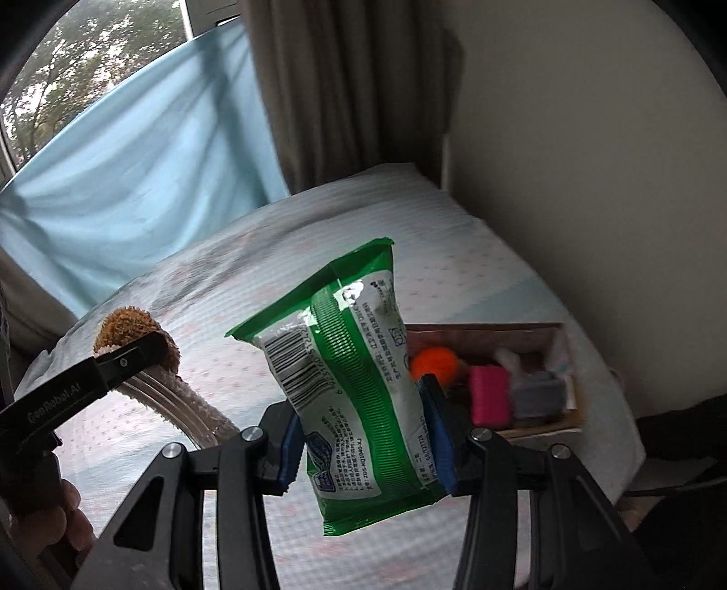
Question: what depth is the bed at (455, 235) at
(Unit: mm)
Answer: It's roughly 621 millimetres from the lens.

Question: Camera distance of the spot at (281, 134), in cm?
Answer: The camera is 63.9 centimetres from the spot at (281, 134).

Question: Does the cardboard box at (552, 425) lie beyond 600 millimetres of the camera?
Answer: no

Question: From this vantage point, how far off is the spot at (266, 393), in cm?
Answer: The depth is 46.8 centimetres.

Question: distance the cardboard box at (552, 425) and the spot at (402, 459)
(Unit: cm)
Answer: That's roughly 36.0 centimetres.

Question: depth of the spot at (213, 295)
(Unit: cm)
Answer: Estimated at 60.3 centimetres.

